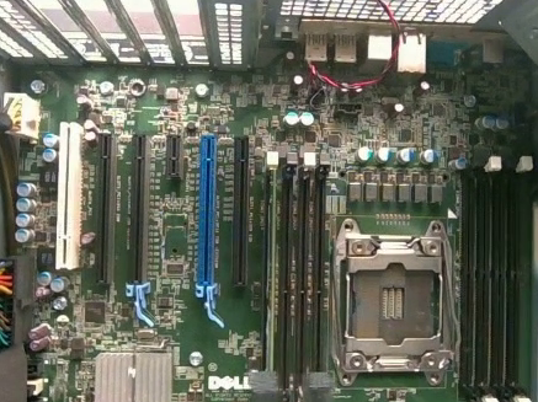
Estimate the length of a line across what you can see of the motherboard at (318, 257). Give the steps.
Real size ≈ 30.9 cm
Edge pixels: (37, 265), (529, 252)
Size in pixels = √((529 - 37)² + (265 - 252)²) = 492 px
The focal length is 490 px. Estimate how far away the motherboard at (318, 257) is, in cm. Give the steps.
Distance from the camera = focal length × real size / size in pixels = 490 × 30.9 / 492 = 30.8 cm
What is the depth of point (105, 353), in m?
0.289
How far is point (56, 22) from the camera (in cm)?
23.8
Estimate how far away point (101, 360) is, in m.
0.285
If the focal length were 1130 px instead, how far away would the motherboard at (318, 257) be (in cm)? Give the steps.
Distance from the camera = focal length × real size / size in pixels = 1130 × 30.9 / 492 = 71.0 cm
